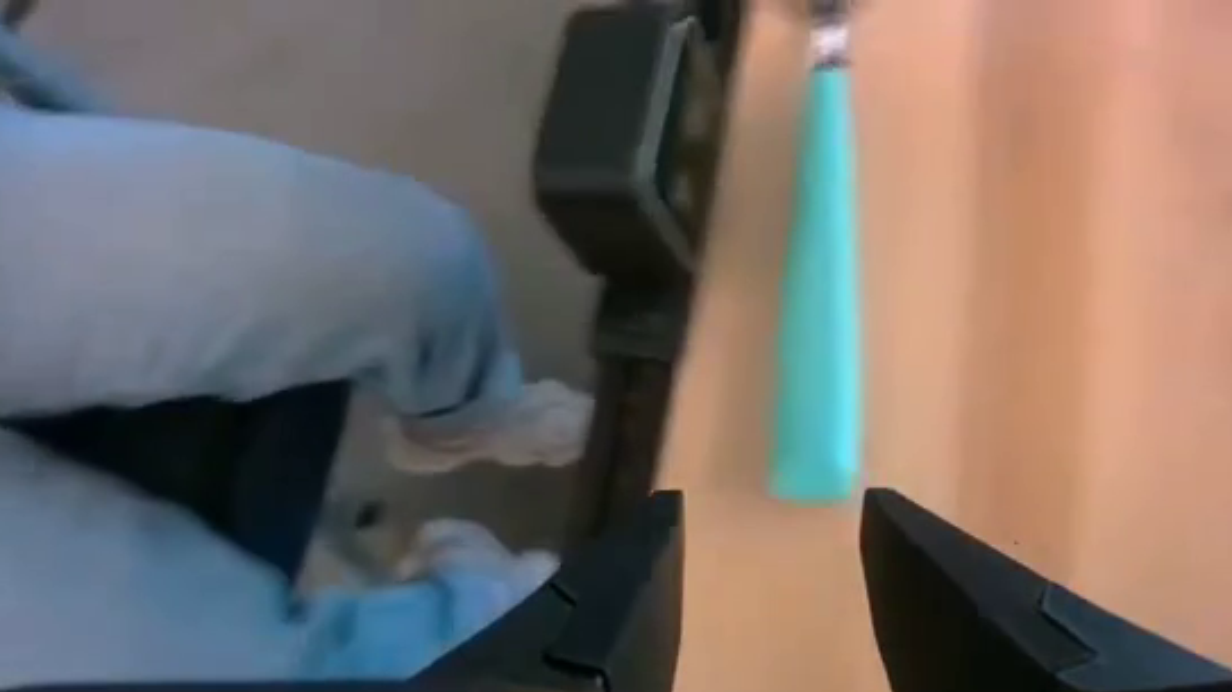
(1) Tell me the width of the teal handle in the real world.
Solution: 1.7 centimetres
